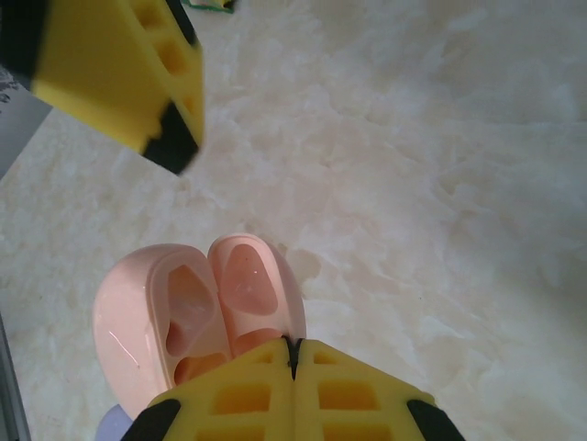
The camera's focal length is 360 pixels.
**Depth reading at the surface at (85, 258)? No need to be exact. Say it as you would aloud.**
three hundred seventy-one millimetres

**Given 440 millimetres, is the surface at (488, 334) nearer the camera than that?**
yes

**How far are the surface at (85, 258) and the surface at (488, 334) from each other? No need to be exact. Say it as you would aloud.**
three hundred sixty-eight millimetres

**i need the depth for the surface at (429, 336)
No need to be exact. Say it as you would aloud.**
one hundred ninety-three millimetres

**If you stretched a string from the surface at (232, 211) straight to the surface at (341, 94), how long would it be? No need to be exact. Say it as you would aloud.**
one hundred twenty-six millimetres

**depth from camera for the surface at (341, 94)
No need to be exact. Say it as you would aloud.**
two hundred seventy-eight millimetres

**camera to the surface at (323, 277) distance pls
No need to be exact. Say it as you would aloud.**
two hundred thirty-five millimetres

